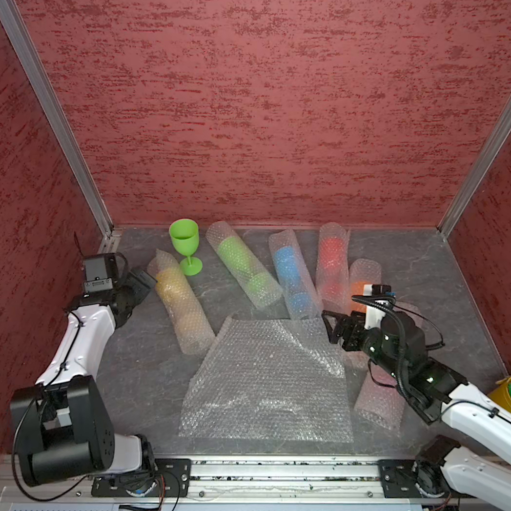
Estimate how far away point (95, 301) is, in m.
0.61
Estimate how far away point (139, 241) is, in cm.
119.5
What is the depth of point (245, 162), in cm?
104.9
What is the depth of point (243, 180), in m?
1.10
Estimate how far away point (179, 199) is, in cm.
117.8
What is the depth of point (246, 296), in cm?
102.7
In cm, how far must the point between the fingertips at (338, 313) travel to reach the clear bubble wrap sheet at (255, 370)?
27.0
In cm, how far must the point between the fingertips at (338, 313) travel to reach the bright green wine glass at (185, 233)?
50.8
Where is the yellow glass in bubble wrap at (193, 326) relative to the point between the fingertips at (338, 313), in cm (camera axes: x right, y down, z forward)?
-34.8, 4.6, 9.1
